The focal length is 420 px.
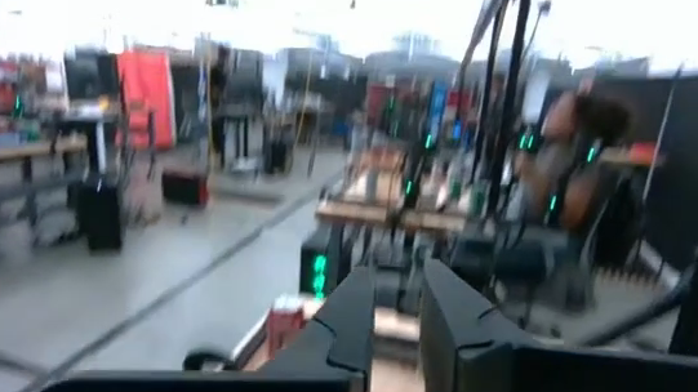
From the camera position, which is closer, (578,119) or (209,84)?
(578,119)

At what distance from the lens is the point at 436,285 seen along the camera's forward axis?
0.298 feet

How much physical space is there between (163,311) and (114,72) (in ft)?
9.923

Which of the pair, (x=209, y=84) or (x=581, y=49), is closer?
(x=581, y=49)

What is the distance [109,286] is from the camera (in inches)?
109.25

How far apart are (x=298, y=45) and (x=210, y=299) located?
377.4cm

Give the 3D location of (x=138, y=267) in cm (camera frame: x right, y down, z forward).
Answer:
(-160.0, 54.5, 310.8)

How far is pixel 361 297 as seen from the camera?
0.270ft

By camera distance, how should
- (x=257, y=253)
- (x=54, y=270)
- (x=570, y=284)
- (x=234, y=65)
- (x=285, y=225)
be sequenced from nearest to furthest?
1. (x=570, y=284)
2. (x=54, y=270)
3. (x=257, y=253)
4. (x=285, y=225)
5. (x=234, y=65)

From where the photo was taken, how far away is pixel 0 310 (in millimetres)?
2373

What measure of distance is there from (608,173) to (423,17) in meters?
4.091

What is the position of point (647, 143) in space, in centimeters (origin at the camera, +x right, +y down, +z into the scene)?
(252.7, -44.1, 358.9)

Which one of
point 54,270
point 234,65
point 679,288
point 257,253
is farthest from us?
point 234,65

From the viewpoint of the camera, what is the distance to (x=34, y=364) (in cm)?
194.0

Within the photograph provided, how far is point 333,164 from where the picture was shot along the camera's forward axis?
5.854 metres

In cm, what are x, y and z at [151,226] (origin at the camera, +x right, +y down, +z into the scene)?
(-192.1, 29.6, 399.9)

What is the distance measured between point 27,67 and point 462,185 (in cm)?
442.7

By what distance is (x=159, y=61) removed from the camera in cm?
508.0

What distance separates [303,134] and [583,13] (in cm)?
353.1

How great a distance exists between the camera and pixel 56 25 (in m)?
4.580

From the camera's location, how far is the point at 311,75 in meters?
5.545

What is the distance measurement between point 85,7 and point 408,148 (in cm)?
461.7

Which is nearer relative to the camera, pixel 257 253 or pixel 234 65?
pixel 257 253
